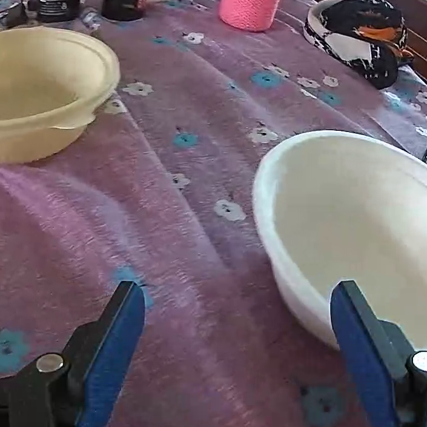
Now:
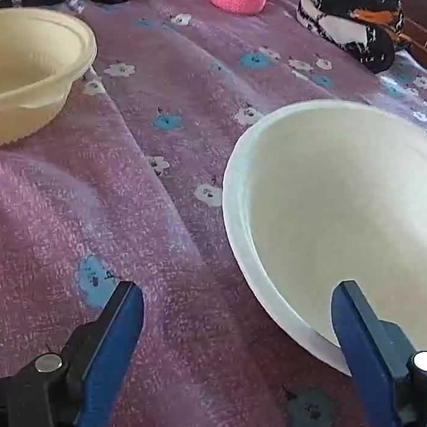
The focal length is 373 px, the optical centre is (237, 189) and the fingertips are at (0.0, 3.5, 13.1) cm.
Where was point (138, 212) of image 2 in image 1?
[166, 226]
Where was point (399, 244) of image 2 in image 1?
[402, 255]
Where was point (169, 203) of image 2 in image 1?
[193, 217]
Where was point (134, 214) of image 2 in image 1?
[163, 227]
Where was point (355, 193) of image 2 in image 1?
[362, 208]
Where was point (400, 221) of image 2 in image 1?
[403, 234]
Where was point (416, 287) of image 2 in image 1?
[417, 294]
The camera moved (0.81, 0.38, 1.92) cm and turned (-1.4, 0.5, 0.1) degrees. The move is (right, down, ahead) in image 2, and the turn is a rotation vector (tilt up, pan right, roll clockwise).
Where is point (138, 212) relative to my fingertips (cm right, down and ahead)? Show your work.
Same point in image 1: (166, 226)
Lens distortion: small
Without the rotation = (166, 226) rotated by (1.4, -0.5, -0.1) degrees = (163, 217)
Parallax in x = 163 − 138 = 25 px
Pixels from centre = 163 − 237 = -74 px
Depth = (focal length × move right − pixels from centre × move ahead) / parallax = (373 × 0.81 − (-74) × 1.92) / 25 = (302.13 − (-142.08)) / 25 = 444.21 / 25 = 17.8 cm
Right of the camera ≈ -4.9 cm
Down from the camera ≈ 1.2 cm
From the fingertips = (right, down, depth) − fingertips = (-4.9, 1.2, 17.8) − (0.0, 3.5, 13.1) = (-4.9, -2.3, 4.7) cm
Would closing now pinch that exact spot? no
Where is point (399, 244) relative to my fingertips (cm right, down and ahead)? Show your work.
Same point in image 1: (402, 255)
Lens distortion: too large to triangulate
Estimated depth ≈ 18.8 cm
Right of the camera ≈ 8.8 cm
Down from the camera ≈ 3.0 cm
From the fingertips = (right, down, depth) − fingertips = (8.8, 3.0, 18.8) − (0.0, 3.5, 13.1) = (8.8, -0.5, 5.7) cm
Would closing now pinch that exact spot? no
